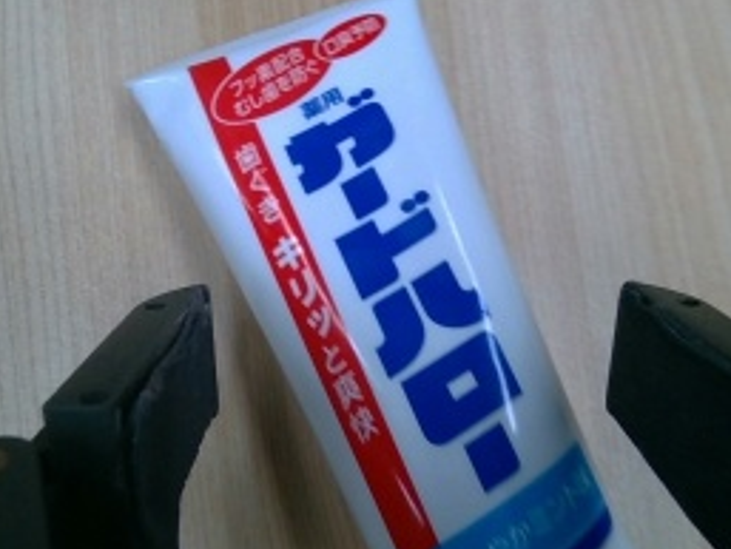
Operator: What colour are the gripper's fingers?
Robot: Black or very dark grey
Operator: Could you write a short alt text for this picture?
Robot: A tube with Japanese writing lies on a wood-grain surface between two dark gripper fingers.
Operator: Quick one: depth of the spot at pixel (593, 78)? Roughly is fine.
Robot: 0.14 m
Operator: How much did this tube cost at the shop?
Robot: I can't tell its price from the photo.
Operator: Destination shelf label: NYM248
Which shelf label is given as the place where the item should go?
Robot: The item should go to the shelf labelled NYM248.
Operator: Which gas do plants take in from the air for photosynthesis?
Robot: Carbon dioxide
